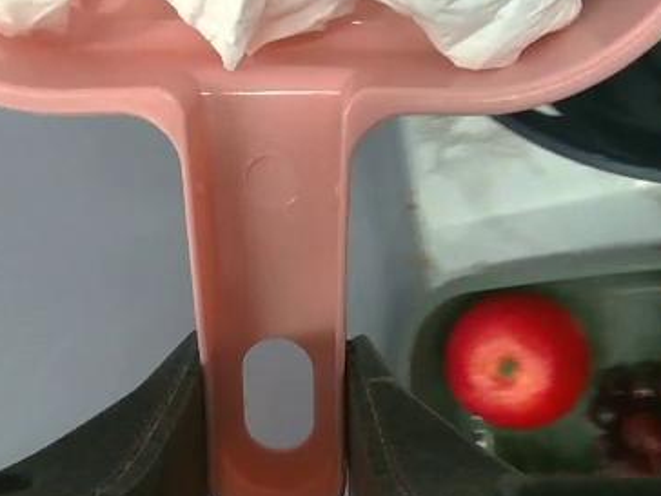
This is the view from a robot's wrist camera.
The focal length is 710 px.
From where the picture was taken, the surface at (313, 208) is about 11.6 centimeters away.
distance from the surface at (113, 295) to the surface at (358, 13) is roughly 20.6 centimeters
Between the surface at (113, 295) and the surface at (215, 79), the one closer to the camera is the surface at (215, 79).
When the surface at (431, 193) and the surface at (158, 386) are compared by distance to the camera, the closer is the surface at (158, 386).
The distance of the surface at (215, 79) from the surface at (49, 280) is about 19.1 centimeters.
Looking through the camera, the surface at (49, 280) is about 27.5 centimeters away.
The estimated distance from the surface at (431, 193) to the surface at (158, 386) is 37.3 centimeters.
The surface at (358, 13) is at a depth of 12.7 centimeters.
